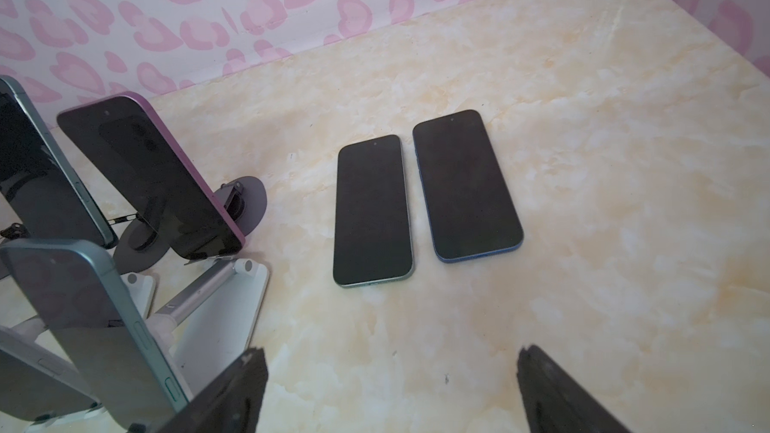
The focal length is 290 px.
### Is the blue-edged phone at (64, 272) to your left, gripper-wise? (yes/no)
yes

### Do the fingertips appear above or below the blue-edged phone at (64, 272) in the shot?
In the shot, the fingertips are below the blue-edged phone at (64, 272).

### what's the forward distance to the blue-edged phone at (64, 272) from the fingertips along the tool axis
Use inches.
For the fingertips to be even with the blue-edged phone at (64, 272), the arm must advance 2.1 inches.

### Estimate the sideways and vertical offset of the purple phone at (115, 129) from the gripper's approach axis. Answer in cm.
The alignment correction needed for the purple phone at (115, 129) in the gripper's frame is 19.4 centimetres left and 3.7 centimetres up.

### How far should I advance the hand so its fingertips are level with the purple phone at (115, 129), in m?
Depth-wise, along the approach, the purple phone at (115, 129) lies in front of the fingers by 0.147 metres.

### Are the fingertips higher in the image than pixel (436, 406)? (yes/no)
Yes.

